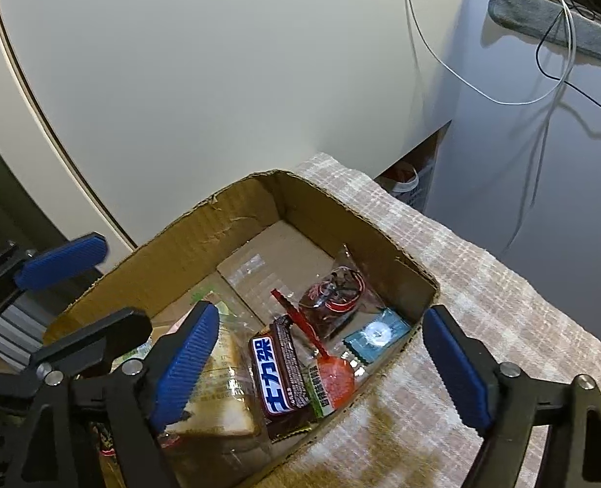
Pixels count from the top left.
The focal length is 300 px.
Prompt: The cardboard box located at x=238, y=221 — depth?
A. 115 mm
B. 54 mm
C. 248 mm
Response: C

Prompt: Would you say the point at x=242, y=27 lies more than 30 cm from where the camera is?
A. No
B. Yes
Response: A

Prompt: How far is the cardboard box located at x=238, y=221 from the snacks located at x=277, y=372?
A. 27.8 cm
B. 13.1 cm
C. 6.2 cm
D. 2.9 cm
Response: B

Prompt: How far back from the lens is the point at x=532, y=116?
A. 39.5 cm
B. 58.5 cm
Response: A

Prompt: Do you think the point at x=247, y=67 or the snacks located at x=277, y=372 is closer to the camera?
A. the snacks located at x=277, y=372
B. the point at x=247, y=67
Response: A

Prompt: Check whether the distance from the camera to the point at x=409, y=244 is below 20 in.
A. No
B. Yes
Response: B

